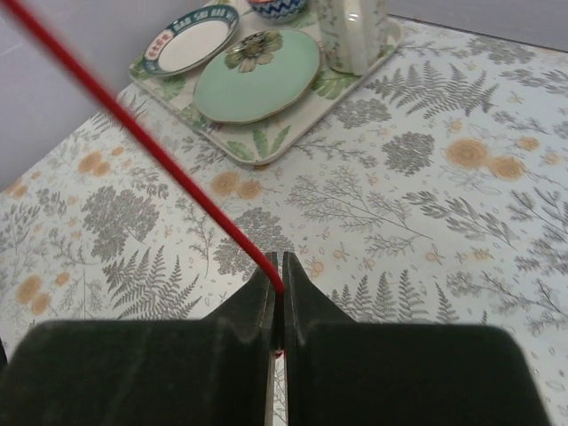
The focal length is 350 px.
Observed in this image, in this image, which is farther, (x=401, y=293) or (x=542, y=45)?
(x=542, y=45)

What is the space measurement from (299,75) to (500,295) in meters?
0.370

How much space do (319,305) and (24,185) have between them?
699 millimetres

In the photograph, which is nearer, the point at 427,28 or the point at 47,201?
the point at 427,28

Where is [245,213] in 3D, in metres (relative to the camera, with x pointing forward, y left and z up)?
(0.421, 0.047, 0.004)

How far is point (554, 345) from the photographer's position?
0.864 ft

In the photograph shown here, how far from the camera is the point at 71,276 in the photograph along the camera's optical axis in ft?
1.497

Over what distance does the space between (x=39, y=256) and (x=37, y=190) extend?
152mm

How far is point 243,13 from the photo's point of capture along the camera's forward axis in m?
0.671

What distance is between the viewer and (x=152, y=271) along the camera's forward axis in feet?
1.375

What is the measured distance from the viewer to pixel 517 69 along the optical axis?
40.8cm

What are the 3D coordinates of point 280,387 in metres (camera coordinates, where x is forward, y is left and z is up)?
(0.091, 0.001, -0.045)

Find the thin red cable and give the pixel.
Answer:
(152, 146)

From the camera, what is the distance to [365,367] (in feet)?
0.102

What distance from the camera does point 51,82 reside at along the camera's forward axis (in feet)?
2.034

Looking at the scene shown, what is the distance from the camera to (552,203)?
12.50 inches

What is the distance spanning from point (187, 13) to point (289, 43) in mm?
288

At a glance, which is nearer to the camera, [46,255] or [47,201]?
[46,255]
